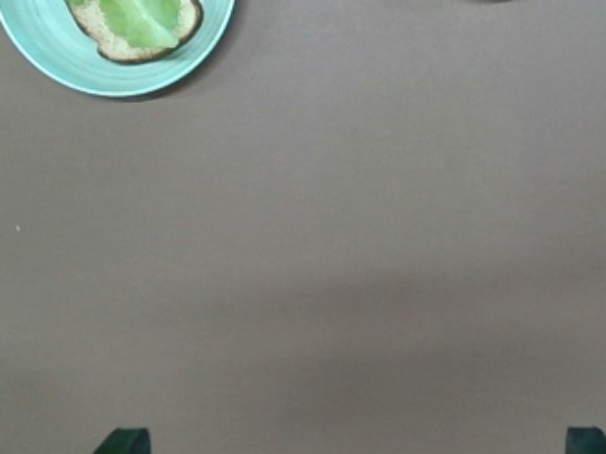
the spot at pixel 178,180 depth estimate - 62.3 cm
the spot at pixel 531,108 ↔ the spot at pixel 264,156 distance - 23.0 cm
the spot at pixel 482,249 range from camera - 59.7 cm
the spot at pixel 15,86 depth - 62.9 cm
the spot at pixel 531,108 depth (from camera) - 57.3 cm
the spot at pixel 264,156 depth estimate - 60.9 cm
